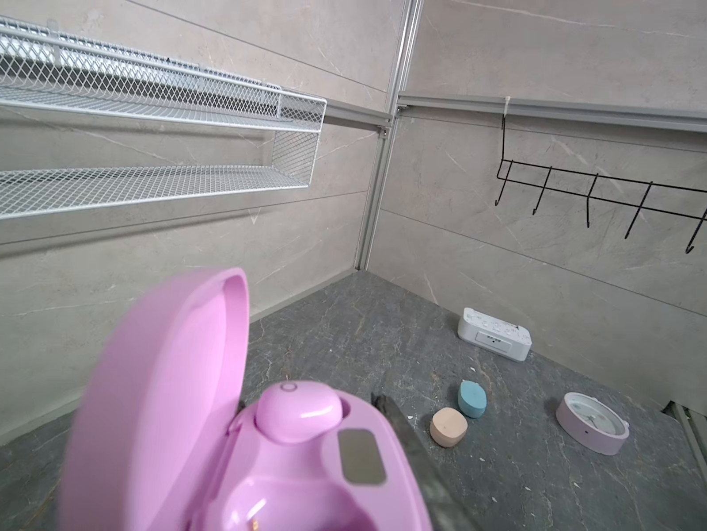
Before the grasp: does the white box at (x=505, y=338) fit within a 4.4 cm grip aperture? (Y/N)
N

which of the seated lilac earbud at (x=298, y=408) and the white box at (x=505, y=338) does the camera see from farther away
the white box

If you measured the seated lilac earbud at (x=298, y=408) with a tape, what would you get along its longest side? Round it.
approximately 2 cm

Is the seated lilac earbud at (x=298, y=408) small enough across to fit a 3.5 cm opening? (Y/N)
Y

Could you tell me how far apart the seated lilac earbud at (x=298, y=408) and the white box at (x=505, y=338) really are? Round it.
approximately 72 cm

how far away is the lilac charging case at (x=302, y=463) from the camera in this shot
Round it.
approximately 6 cm

